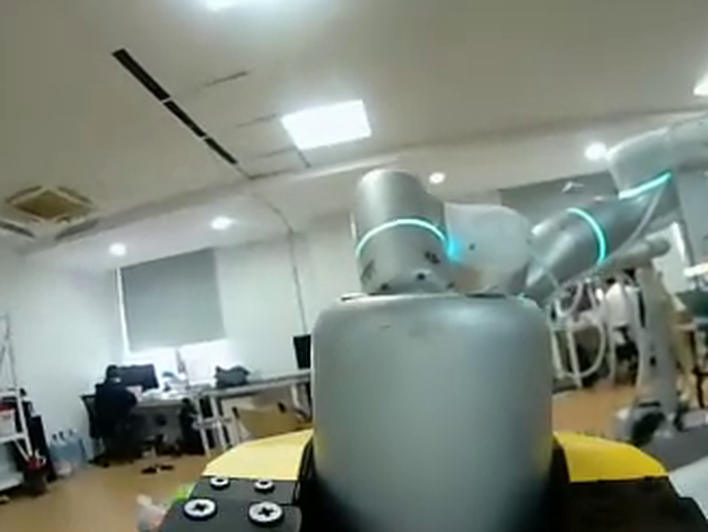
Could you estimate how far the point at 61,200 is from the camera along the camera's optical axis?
140.46 inches

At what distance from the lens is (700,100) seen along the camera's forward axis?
3.480m

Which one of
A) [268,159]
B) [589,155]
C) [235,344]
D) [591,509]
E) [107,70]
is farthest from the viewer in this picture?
[235,344]

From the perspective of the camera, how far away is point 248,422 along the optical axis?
348.7 centimetres

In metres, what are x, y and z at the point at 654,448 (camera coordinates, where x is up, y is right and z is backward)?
(-0.332, 0.503, -0.628)

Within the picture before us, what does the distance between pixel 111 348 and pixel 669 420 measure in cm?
602.3

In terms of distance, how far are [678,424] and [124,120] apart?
3.591 meters

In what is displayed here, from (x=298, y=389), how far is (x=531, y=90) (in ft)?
12.443

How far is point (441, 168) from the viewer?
4.413 metres

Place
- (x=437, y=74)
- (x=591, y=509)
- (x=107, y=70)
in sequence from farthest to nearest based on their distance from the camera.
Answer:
(x=437, y=74), (x=107, y=70), (x=591, y=509)

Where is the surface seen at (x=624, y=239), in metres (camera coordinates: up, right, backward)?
(0.036, 0.403, -0.604)

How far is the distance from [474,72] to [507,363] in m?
3.196

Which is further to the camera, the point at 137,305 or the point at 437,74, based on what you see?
the point at 137,305

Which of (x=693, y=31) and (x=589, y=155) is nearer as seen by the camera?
(x=693, y=31)

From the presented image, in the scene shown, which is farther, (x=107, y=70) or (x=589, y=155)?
(x=589, y=155)

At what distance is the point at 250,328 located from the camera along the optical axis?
534.4cm

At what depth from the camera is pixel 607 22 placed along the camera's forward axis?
2292 mm

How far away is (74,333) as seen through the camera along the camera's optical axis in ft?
15.701

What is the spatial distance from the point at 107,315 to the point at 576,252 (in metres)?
6.134

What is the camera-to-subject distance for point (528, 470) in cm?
7.6

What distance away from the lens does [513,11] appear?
2213mm

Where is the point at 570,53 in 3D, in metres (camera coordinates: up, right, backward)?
(1.472, 1.434, -2.654)

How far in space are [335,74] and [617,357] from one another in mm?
3854
